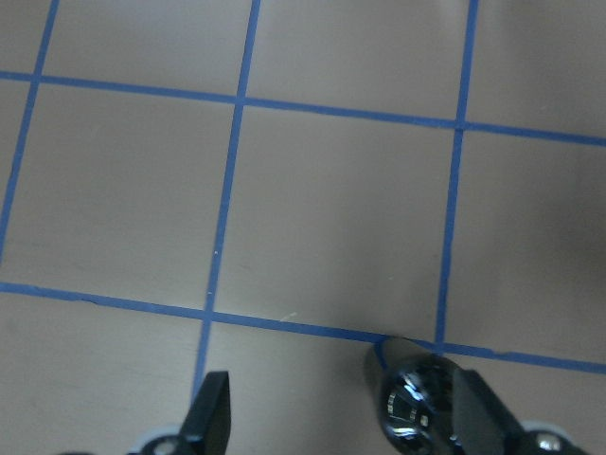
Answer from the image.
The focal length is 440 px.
How far is the surface at <144, 331> from the surface at <91, 68>?
Answer: 12.0 inches
How far back from the lens is the surface at <91, 68>?
Answer: 19.9 inches
Along the viewing direction, how far away is the surface at <144, 331>?
Answer: 18.3 inches
How much distance separates the camera from the surface at <96, 315>?
Answer: 18.4 inches
is the surface at <119, 81> further away than 41 inches from cam
Yes or no?
Answer: no
Camera-to-surface at <552, 270> range?
Answer: 18.0 inches
How much distance separates the camera from the surface at <392, 139>?
Answer: 18.9 inches
8.3 inches — is the surface at <62, 439> closer than that to the camera? Yes or no?
Answer: no
